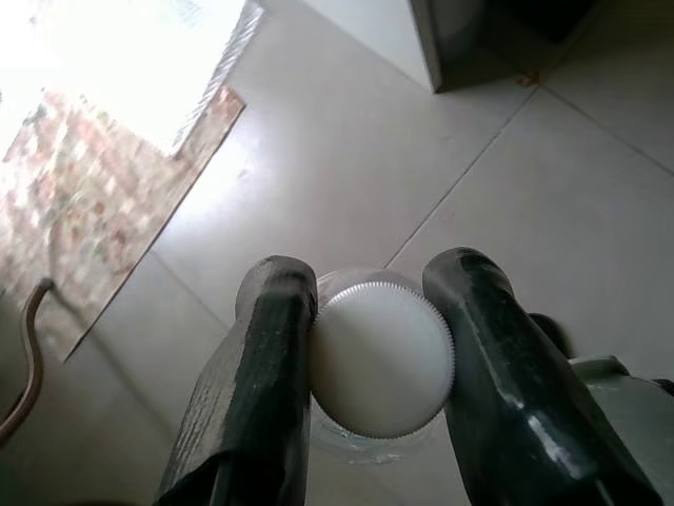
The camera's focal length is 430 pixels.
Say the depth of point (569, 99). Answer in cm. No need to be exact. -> 57
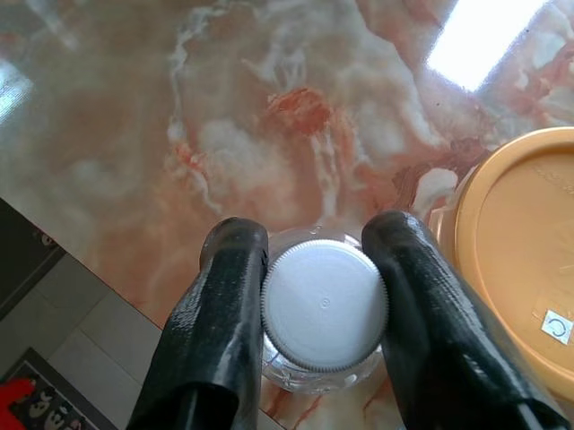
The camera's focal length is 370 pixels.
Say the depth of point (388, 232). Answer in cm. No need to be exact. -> 9
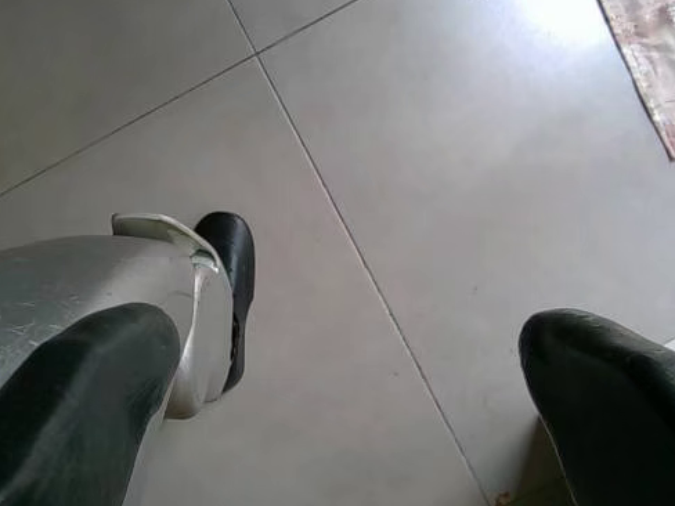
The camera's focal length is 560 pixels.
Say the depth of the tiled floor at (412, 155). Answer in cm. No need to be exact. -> 64
